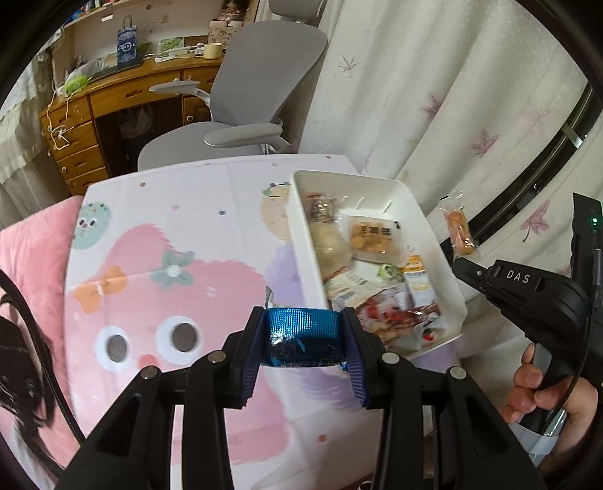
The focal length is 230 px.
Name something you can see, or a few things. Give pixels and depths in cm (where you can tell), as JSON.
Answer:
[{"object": "wooden desk", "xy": [124, 94]}, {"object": "grey office chair", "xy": [245, 113], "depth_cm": 70.4}, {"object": "white bin", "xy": [302, 211], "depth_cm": 31.5}, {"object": "pink cushion", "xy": [26, 271]}, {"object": "shiny blue snack packet", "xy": [302, 336], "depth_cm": 10.1}]

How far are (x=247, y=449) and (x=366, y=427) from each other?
16.9cm

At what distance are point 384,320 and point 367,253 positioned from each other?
0.134m

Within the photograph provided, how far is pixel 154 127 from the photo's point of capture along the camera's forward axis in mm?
1159

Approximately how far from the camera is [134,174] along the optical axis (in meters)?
0.390

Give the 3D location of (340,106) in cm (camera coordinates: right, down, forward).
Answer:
(10.3, -38.6, 50.3)

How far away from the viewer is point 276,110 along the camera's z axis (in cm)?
62.4

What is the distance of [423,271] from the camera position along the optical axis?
372 millimetres

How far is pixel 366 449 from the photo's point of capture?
24.0cm

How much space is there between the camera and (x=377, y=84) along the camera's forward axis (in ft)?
1.367

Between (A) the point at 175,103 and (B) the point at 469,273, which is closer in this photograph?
(B) the point at 469,273

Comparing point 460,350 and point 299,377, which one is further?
point 460,350

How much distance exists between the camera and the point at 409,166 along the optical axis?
1.298ft

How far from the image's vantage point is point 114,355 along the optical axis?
226 millimetres

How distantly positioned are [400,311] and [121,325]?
1.311 feet

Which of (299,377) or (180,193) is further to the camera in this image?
(180,193)

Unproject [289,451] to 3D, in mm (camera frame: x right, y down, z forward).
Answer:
(-15, 256, 224)
